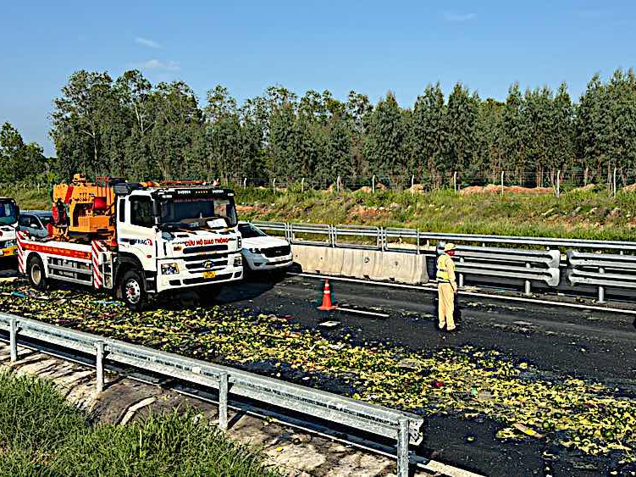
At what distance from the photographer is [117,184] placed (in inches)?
605

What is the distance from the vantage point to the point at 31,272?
1834cm

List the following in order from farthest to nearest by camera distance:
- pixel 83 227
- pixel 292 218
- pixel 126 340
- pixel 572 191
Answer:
pixel 292 218
pixel 572 191
pixel 83 227
pixel 126 340

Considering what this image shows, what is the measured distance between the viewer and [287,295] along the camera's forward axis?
1691 centimetres

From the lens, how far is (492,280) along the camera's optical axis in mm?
17371

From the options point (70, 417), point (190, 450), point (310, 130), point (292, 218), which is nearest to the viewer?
point (190, 450)

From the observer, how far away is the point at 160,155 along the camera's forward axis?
7119 centimetres

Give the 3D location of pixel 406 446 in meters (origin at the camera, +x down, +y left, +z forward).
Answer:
(1.88, -0.81, 5.77)

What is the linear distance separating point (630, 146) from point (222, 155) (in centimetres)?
3705

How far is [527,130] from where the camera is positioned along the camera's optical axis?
47.0 m

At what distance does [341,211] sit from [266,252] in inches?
966

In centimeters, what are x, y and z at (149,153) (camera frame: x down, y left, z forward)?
(-965, 1916, 7359)

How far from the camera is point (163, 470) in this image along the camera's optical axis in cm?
616

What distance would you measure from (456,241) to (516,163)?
2706cm

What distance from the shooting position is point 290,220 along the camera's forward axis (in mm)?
44811

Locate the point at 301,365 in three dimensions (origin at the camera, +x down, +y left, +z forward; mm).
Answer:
(2067, 272, 10404)

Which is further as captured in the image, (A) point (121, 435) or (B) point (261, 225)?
(B) point (261, 225)

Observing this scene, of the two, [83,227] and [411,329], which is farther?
[83,227]

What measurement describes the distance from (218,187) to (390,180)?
37006 mm

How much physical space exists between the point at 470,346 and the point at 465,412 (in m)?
3.23

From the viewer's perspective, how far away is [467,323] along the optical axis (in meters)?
13.1

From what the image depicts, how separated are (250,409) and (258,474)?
225 centimetres

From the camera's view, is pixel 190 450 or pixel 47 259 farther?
pixel 47 259
